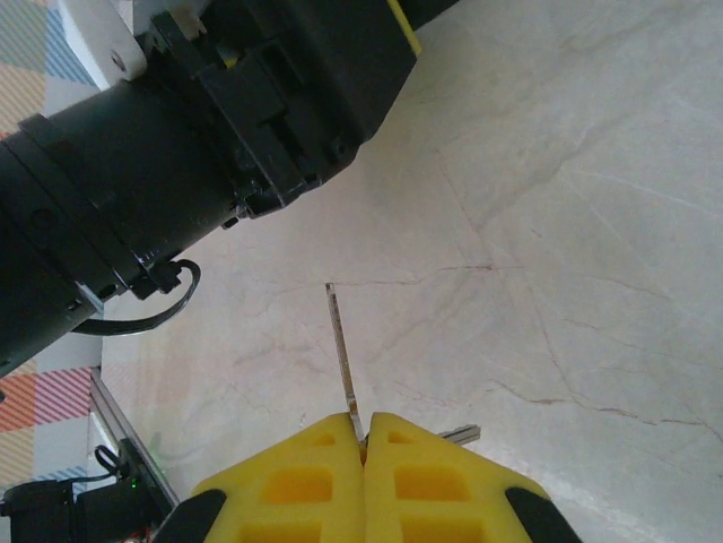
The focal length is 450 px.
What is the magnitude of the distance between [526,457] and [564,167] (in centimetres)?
10.7

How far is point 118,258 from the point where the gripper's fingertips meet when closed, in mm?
88

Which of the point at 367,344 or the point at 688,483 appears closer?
the point at 688,483

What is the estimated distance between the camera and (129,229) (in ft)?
0.42

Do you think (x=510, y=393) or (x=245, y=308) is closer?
(x=510, y=393)

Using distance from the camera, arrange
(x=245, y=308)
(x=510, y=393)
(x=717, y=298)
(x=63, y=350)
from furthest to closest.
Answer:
(x=63, y=350) > (x=245, y=308) > (x=510, y=393) > (x=717, y=298)

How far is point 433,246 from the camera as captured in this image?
199 millimetres

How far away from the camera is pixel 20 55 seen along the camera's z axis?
59.4 cm

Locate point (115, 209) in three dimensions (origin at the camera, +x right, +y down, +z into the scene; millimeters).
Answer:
(-68, -18, 125)

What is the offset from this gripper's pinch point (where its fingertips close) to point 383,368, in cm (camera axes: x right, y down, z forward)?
(1.2, 1.2, 12.9)

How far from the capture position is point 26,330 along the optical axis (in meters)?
0.12

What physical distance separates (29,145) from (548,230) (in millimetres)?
164

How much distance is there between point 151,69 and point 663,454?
19.5 cm

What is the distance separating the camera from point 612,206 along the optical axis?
0.472 ft

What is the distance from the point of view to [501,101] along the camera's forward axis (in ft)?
0.57

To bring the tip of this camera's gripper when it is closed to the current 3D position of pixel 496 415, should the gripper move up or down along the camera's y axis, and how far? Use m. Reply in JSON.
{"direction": "down", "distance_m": 0.021}

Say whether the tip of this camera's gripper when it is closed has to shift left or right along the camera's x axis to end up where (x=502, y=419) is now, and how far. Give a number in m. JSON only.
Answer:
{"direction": "right", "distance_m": 0.056}

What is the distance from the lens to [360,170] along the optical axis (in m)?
0.23

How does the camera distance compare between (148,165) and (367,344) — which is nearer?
(148,165)

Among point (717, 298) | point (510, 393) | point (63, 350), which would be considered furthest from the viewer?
point (63, 350)

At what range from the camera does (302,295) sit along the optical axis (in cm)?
27.4

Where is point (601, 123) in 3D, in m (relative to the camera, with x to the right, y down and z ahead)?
(0.082, -0.050, 0.146)

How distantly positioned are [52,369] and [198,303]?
461 mm

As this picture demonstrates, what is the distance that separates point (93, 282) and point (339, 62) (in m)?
0.10

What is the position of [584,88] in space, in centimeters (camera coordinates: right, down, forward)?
(7.8, -6.3, 15.0)

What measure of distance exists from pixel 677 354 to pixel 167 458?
464mm

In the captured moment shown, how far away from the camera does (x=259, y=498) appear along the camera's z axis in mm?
64
